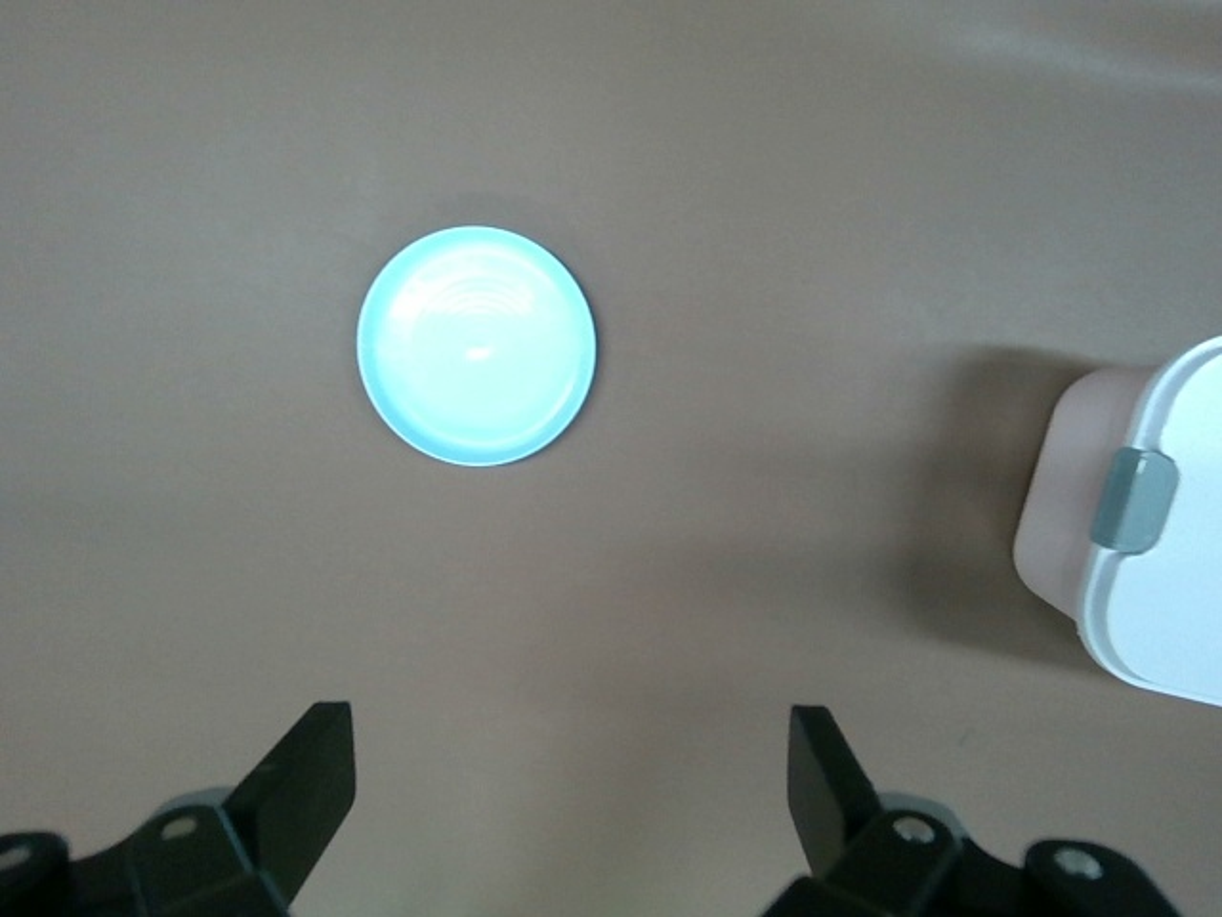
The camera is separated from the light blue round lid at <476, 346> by 58.6 cm.
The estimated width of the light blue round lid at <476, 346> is 18.4 cm.
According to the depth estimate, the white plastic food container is 46.1 cm from the camera.
